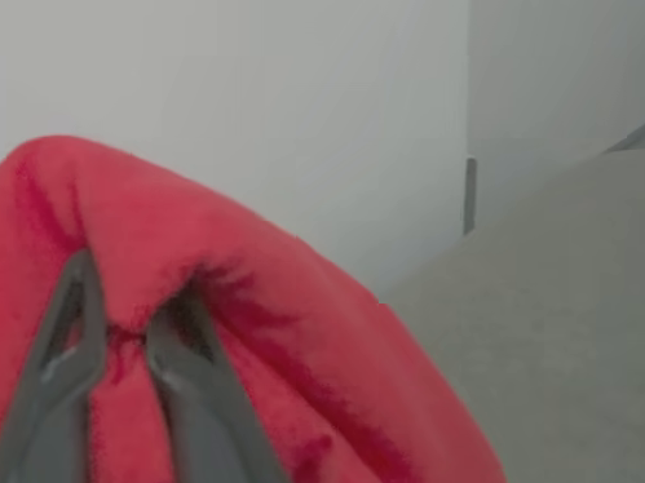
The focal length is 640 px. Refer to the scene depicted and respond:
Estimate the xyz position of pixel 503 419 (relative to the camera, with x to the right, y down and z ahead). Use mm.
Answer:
(122, 125, 518)

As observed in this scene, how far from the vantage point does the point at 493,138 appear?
0.748 m

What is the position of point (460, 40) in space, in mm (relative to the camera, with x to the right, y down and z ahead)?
(129, -192, 648)

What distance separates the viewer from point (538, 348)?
1.893ft

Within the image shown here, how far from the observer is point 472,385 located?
0.547m

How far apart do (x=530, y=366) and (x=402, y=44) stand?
287mm

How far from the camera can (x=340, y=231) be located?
658mm

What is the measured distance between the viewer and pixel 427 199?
71.9 cm

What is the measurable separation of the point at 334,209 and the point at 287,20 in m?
0.198

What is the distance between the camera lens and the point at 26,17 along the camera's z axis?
0.378m

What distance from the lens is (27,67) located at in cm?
39.2

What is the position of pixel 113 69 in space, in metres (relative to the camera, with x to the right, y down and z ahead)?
(-0.147, -0.124, 0.433)

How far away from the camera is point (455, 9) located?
625 millimetres

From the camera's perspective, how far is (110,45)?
1.390ft

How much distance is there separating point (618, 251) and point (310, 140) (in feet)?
1.003
